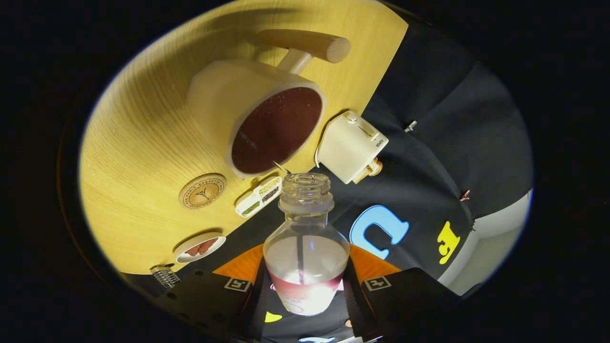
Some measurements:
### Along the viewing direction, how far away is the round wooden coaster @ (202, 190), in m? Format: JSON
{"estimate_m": 0.21}

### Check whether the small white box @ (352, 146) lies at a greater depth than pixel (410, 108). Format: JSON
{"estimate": false}

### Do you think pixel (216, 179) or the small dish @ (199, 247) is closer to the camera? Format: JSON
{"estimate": "pixel (216, 179)"}

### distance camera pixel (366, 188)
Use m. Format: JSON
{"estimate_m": 0.73}

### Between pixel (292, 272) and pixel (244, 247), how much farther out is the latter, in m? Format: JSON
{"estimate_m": 0.48}

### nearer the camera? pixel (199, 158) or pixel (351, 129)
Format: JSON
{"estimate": "pixel (199, 158)"}

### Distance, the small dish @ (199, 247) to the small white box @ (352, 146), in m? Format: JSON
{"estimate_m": 0.51}

